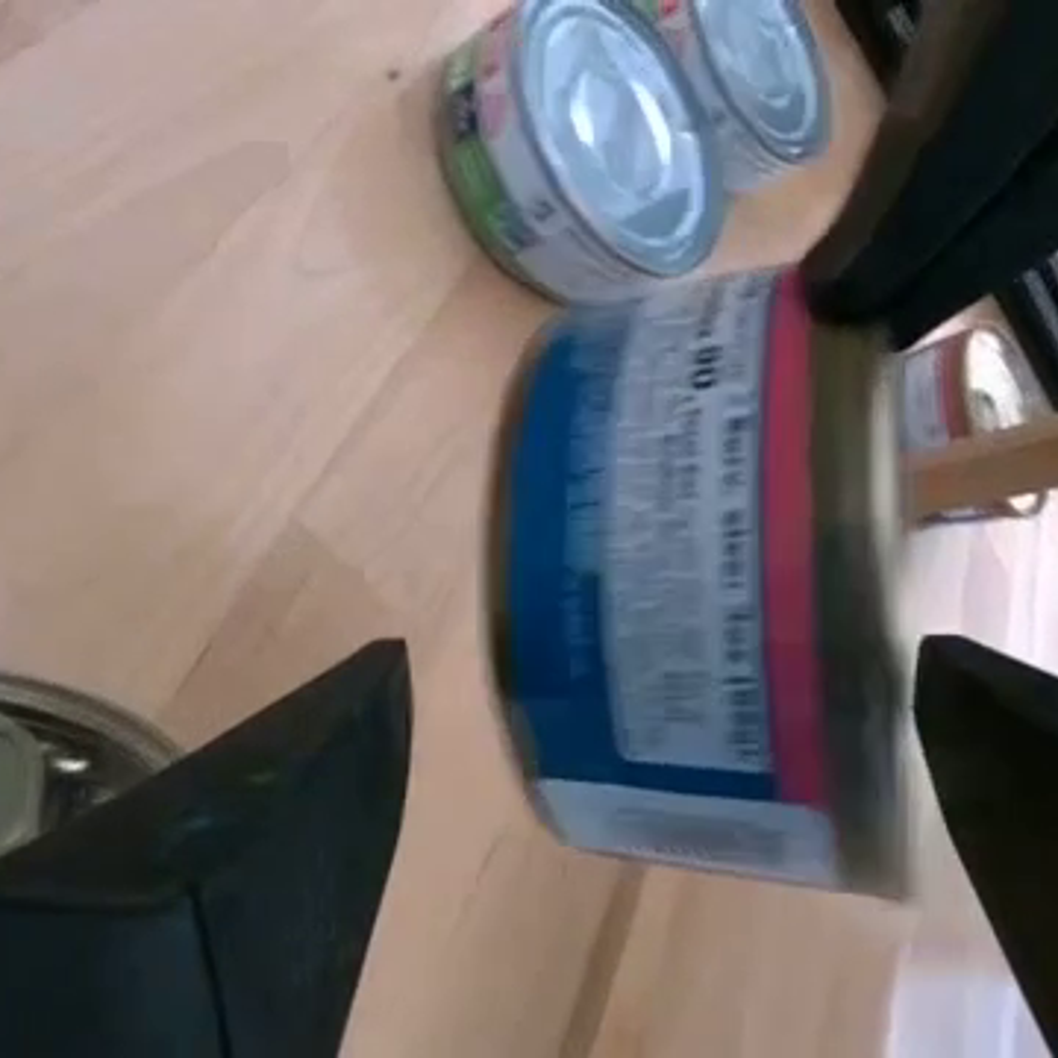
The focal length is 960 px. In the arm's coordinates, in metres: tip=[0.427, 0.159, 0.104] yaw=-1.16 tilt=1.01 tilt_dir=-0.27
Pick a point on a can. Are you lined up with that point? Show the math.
Can: pixel (580, 163)
Going straight down, the gripper lands at: (660, 687)
Offset right in the image ~ 0.054 m, ignoring height (the point only appears left of the landing spot because of the viewpoint)
Offset up in the image ~ 0.150 m
Image right, in the arm's axes = (cos(yaw), sin(yaw)) = (cos(-1.16), sin(-1.16)) = (0.399, -0.917)
Image up, in the arm's axes = (-sin(yaw), cos(yaw)) = (0.917, 0.399)
Move = offset right * image right + offset up * image up = 0.054 * (0.399, -0.917) + 0.150 * (0.917, 0.399) = (0.159, 0.010) m
Target = tip + move = (0.427, 0.159) + (0.159, 0.010) = (0.586, 0.169) m
Length of the move = sqrt(0.159**2 + 0.010**2) = 0.159 m
Lined up (within 0.02 m)? 0.159 >= 0.02, so no
